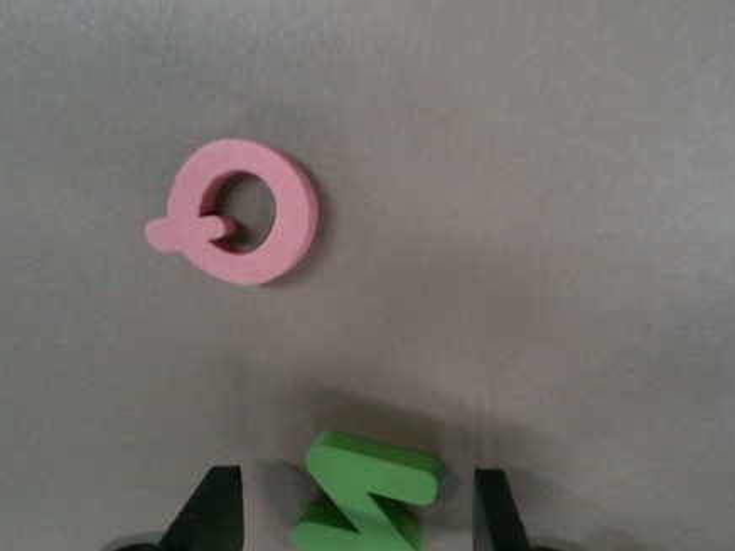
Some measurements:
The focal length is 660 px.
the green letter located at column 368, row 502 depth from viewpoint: 15.3cm
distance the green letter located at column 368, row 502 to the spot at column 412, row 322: 4.4cm
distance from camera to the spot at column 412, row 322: 15.0cm
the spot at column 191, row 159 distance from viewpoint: 14.5cm
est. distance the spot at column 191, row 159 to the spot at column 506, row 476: 10.2cm
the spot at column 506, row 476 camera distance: 15.3cm
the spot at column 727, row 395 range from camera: 14.0cm
